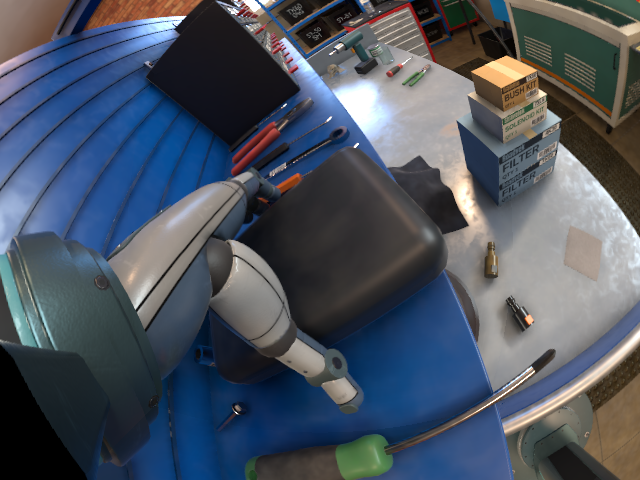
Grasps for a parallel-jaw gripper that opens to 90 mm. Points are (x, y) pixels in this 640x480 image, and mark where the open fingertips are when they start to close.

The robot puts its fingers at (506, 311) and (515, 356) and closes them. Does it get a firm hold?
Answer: No

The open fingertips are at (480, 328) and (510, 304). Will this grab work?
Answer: No

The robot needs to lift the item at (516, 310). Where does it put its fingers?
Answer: [[507, 321], [526, 305]]

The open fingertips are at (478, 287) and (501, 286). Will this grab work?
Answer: No

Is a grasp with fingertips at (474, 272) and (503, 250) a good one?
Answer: Yes

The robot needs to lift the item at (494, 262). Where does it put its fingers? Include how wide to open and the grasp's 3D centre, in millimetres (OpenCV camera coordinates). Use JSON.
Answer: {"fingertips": [[479, 260], [502, 261]], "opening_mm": 49, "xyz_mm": [340, 42, 405]}

